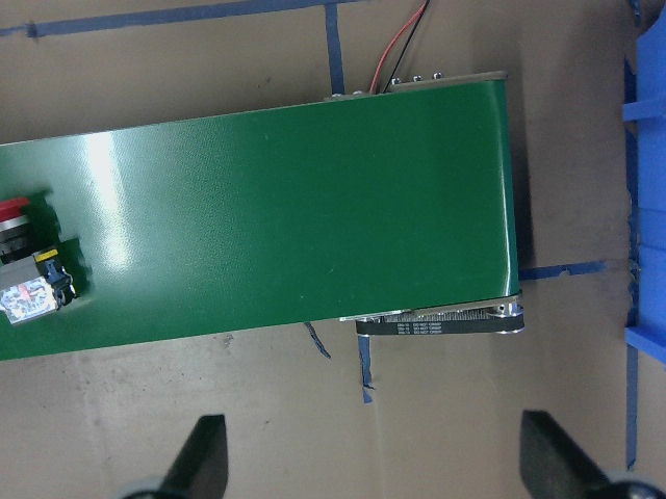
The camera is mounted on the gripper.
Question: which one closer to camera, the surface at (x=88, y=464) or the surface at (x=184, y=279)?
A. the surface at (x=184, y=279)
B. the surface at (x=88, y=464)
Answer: A

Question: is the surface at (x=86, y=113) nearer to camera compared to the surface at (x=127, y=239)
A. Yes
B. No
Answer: B

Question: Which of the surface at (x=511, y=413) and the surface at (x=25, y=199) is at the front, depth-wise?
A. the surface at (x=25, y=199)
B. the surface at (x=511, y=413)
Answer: A

